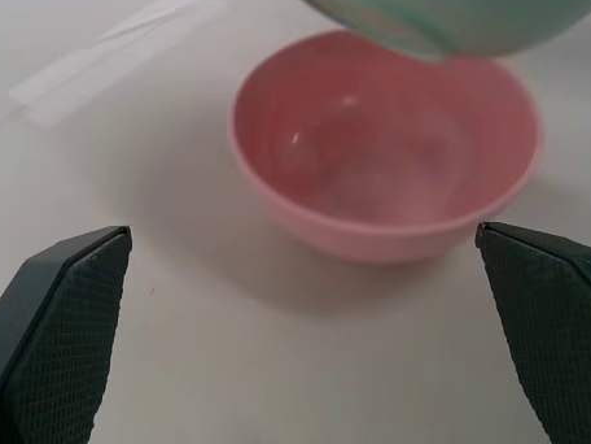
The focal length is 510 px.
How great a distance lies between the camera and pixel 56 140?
309 millimetres

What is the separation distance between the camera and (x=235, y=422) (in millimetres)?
198

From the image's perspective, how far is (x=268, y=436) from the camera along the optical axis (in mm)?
195

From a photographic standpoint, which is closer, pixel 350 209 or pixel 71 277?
pixel 71 277

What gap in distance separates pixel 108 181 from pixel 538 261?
248 millimetres

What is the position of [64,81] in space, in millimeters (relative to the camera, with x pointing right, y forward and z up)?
(-164, 347, 100)

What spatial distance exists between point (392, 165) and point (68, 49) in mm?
266

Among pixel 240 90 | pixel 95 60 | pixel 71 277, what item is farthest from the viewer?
pixel 95 60

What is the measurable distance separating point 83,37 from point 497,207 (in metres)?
0.336

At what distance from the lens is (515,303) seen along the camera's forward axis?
93mm

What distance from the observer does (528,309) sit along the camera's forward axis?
0.088 metres

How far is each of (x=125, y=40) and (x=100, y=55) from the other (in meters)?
0.022

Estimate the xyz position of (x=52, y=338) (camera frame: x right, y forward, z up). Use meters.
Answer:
(-0.032, 0.065, -0.015)

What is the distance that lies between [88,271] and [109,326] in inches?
0.55

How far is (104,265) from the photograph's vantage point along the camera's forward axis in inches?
3.36

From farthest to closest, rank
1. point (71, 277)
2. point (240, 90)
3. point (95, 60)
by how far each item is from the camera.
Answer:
point (95, 60), point (240, 90), point (71, 277)

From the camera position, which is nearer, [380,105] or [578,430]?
[578,430]

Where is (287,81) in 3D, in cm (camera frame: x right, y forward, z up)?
(-0.4, 25.3, 7.0)

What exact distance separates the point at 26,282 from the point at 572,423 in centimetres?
8.0

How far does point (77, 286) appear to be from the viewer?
0.073m

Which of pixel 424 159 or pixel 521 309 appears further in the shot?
pixel 424 159

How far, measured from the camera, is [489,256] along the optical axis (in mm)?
103

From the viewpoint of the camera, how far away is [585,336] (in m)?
0.074
